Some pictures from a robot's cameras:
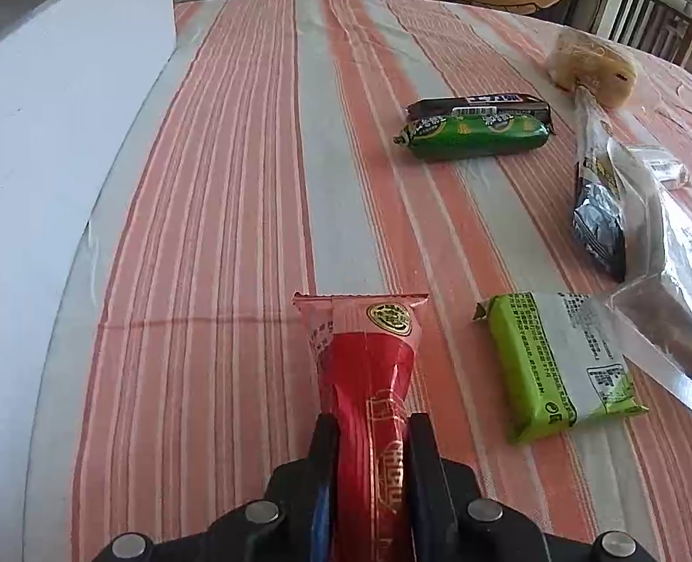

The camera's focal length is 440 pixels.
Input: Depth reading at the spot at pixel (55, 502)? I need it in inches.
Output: Close to 4.0 inches.
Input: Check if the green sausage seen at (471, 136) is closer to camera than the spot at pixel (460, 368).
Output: nope
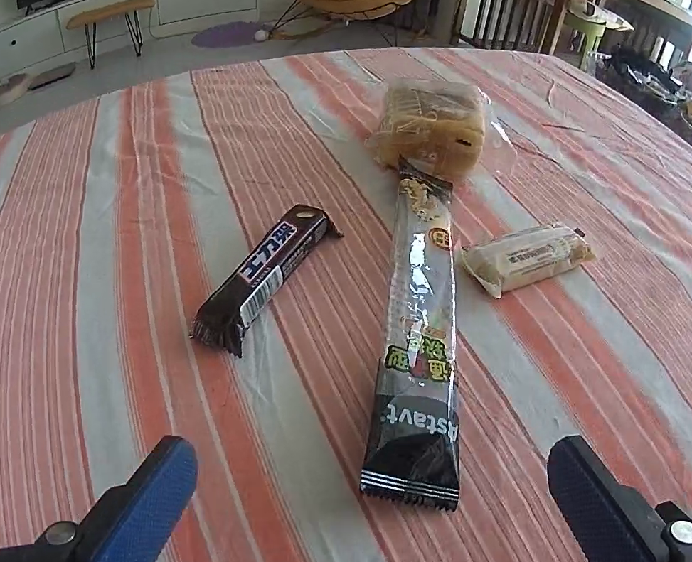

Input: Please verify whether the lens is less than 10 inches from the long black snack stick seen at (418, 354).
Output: yep
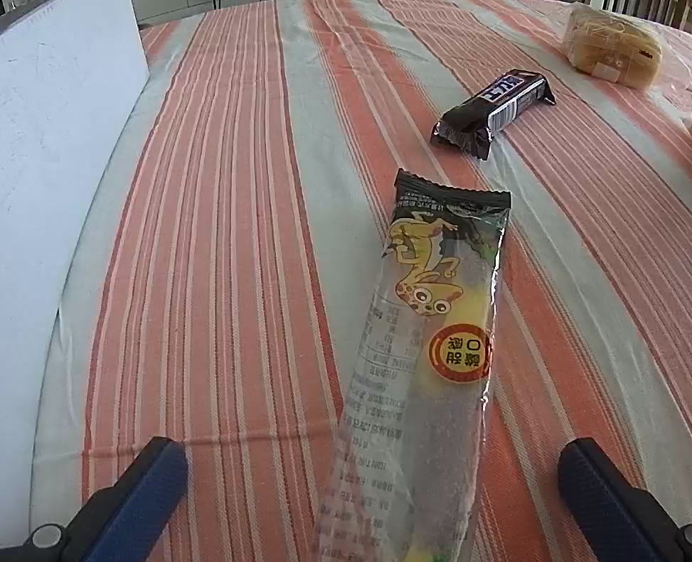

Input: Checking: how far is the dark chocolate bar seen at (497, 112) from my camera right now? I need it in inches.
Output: About 7.6 inches from the camera.
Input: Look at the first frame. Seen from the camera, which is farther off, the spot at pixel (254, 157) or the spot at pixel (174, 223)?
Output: The spot at pixel (254, 157) lies farther out.
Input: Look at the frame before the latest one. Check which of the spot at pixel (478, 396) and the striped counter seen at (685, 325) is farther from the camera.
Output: The farther one is the striped counter seen at (685, 325).
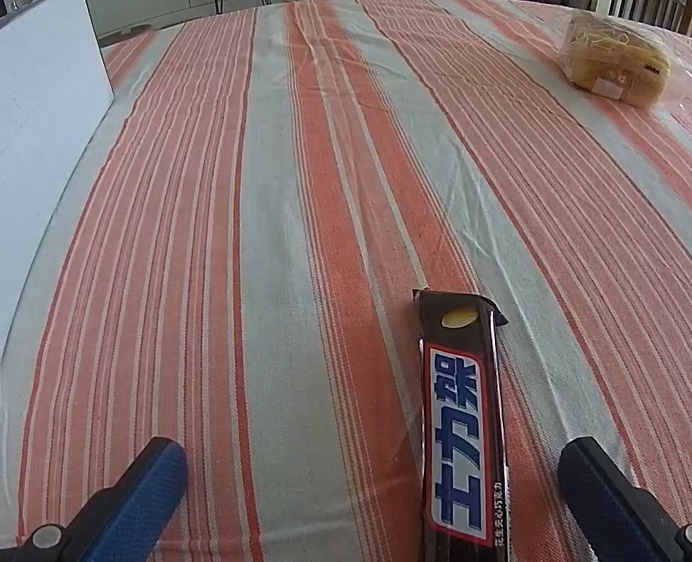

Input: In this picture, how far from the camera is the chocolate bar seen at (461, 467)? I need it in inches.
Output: 3.5 inches.
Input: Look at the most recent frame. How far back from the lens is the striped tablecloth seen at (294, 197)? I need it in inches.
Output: That's 7.1 inches.
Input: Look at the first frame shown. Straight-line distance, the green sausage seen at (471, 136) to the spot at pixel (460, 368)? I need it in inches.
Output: 5.0 inches
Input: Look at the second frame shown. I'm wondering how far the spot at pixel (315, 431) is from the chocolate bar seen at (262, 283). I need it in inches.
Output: That's roughly 3.0 inches.
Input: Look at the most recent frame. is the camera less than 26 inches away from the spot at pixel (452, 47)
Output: yep
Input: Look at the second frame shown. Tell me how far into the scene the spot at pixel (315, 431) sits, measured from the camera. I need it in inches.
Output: Approximately 7.0 inches.
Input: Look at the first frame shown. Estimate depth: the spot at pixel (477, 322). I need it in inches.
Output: Roughly 6.2 inches from the viewpoint.
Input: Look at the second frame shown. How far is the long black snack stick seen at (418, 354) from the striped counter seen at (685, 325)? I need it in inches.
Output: 7.9 inches or so.
